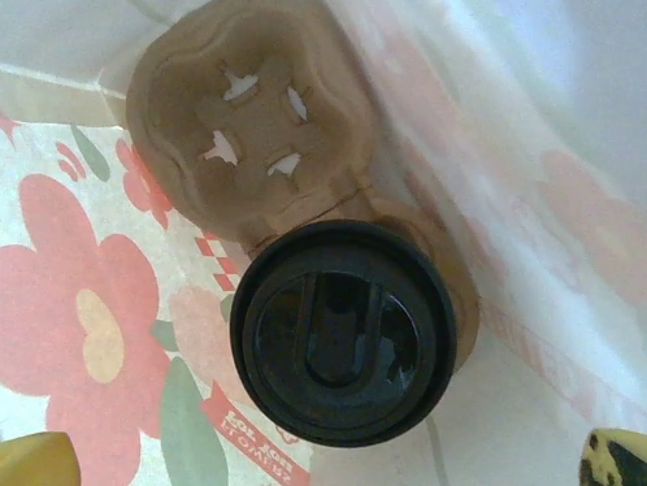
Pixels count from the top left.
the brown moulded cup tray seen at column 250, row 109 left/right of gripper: left
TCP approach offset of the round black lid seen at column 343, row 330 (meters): 0.088
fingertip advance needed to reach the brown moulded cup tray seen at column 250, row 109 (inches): 8.9
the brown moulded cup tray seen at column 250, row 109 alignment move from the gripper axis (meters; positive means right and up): -0.042, 0.025
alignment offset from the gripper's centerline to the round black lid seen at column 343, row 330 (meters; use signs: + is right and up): 0.006, -0.030
